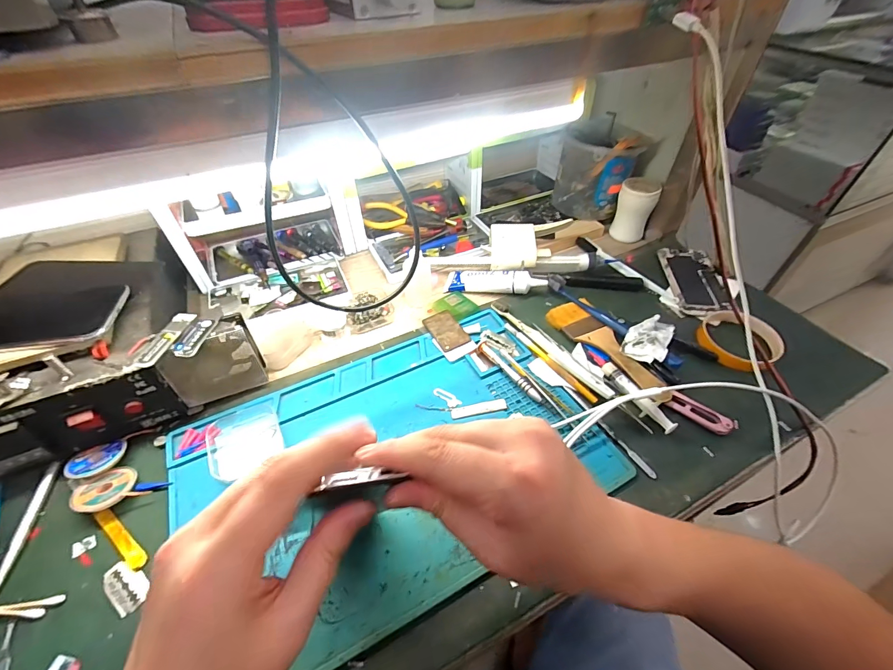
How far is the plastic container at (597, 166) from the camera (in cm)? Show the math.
Edge pixels: (614, 115), (558, 210)
True size ≈ 17.8 cm
Size in the image = √((614 − 558)² + (210 − 115)²) = 110 px
Focal length ≈ 380 px
Distance from the camera = focal length × true size ÷ size in the image = 380 × 17.8 ÷ 110 = 61.5 cm
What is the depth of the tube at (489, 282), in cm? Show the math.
Edge pixels: (446, 282), (548, 282)
True size ≈ 14.0 cm
Size in the image = 548 − 446 = 102 px
Distance from the camera = focal length × true size ÷ size in the image = 380 × 14.0 ÷ 102 = 52.2 cm
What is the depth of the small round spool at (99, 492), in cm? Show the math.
Edge pixels: (70, 508), (138, 475)
True size ≈ 6.7 cm
Size in the image = √((138 − 70)² + (508 − 475)²) = 76 px
Distance from the camera = focal length × true size ÷ size in the image = 380 × 6.7 ÷ 76 = 33.5 cm
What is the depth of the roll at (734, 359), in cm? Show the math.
Edge pixels: (703, 318), (776, 361)
True size ≈ 9.7 cm
Size in the image = √((776 − 703)² + (361 − 318)²) = 85 px
Distance from the camera = focal length × true size ÷ size in the image = 380 × 9.7 ÷ 85 = 43.4 cm
